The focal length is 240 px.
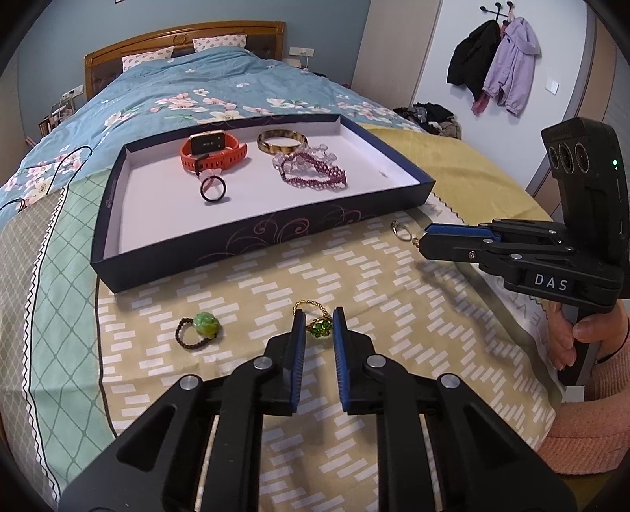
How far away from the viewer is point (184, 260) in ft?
0.446

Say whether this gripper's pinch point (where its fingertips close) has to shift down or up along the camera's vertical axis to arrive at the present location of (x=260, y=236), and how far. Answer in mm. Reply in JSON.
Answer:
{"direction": "up", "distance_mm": 46}

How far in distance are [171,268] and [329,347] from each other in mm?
109

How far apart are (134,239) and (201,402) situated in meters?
0.150

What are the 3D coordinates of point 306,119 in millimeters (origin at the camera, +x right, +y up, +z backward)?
(-15, 183, -296)

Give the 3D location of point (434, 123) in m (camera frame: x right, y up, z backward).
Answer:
(0.791, 0.885, -1.338)

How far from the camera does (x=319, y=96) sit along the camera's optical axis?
0.851m

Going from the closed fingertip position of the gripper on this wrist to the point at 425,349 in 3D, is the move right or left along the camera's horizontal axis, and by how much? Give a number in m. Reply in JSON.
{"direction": "right", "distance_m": 0.069}

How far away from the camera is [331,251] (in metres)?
0.177

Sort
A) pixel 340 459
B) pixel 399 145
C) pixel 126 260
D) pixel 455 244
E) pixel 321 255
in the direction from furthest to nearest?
pixel 399 145, pixel 321 255, pixel 455 244, pixel 126 260, pixel 340 459

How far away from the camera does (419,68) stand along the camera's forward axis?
142.3cm

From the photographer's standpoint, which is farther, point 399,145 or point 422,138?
point 422,138

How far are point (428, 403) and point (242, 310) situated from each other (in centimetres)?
10.9

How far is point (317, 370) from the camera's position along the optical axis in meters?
0.119

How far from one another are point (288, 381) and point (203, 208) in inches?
6.28

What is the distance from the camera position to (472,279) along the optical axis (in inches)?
7.20

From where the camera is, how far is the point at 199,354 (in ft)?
0.366

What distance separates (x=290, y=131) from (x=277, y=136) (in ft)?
0.061

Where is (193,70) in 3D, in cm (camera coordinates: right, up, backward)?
(-80.5, 119.1, -108.2)

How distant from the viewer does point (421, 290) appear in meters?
0.166

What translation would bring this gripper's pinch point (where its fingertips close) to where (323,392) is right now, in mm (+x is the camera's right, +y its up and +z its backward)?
(3, -37, 19)

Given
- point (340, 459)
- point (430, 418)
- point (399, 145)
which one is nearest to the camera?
point (430, 418)

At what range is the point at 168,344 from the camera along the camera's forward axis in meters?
0.110

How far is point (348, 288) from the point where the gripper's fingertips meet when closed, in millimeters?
36

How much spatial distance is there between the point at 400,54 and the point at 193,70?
1.687m

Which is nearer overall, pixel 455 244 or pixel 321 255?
pixel 455 244

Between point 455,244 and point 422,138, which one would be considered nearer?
point 455,244
